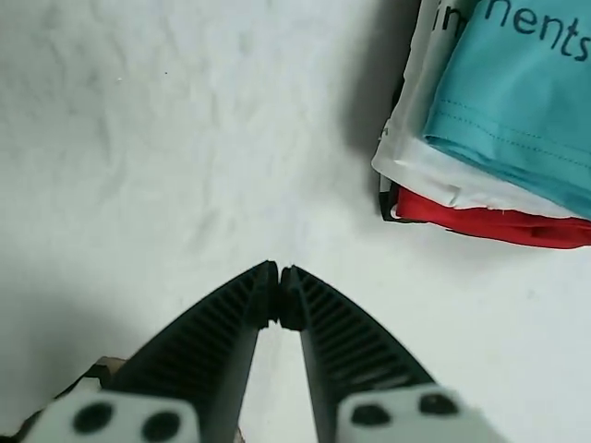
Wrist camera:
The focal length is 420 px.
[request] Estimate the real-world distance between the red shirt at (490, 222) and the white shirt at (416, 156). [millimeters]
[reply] About 70 millimeters, straight-line.
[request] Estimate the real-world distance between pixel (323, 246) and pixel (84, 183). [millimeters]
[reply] About 143 millimeters, straight-line.
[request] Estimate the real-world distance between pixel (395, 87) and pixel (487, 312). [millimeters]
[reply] About 166 millimeters, straight-line.
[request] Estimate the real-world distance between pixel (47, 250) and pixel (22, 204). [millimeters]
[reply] About 28 millimeters, straight-line.
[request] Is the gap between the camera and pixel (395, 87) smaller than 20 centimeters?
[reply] No
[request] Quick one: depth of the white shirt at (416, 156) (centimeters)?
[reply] Maybe 20.9 centimeters.
